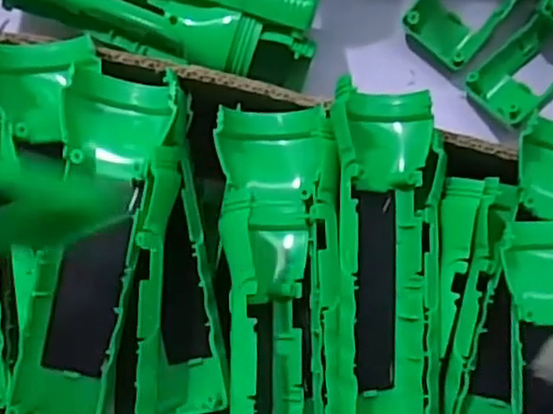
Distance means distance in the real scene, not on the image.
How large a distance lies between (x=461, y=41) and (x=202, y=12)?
14.0cm

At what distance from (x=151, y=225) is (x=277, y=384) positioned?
93 millimetres

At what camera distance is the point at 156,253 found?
1.001 ft

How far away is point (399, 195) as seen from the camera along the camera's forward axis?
12.47 inches

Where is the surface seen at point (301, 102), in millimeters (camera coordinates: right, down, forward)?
(13, -50, 335)

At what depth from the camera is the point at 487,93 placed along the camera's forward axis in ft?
1.210

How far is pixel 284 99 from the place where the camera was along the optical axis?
0.336 meters

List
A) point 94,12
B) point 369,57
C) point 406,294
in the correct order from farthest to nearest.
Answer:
point 369,57 > point 94,12 > point 406,294

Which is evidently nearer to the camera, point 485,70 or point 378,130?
point 378,130

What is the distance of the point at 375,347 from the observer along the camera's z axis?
0.315 m

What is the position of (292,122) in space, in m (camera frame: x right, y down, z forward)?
(0.008, -0.039, 0.325)

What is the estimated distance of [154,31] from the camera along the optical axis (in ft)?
1.121

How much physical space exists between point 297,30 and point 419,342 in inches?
6.29

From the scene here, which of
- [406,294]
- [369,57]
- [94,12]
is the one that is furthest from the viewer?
[369,57]

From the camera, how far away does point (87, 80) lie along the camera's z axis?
0.317 metres

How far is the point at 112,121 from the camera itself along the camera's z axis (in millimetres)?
322

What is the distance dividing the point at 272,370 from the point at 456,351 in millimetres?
87

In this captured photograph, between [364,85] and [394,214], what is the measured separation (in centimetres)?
9.5

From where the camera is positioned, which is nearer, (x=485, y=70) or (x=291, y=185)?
(x=291, y=185)

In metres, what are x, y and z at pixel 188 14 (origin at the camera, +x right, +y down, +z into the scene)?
(-0.042, -0.092, 0.337)

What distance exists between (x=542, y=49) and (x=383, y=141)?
0.122m

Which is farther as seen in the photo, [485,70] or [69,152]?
[485,70]

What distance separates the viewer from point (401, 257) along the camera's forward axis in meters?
0.314
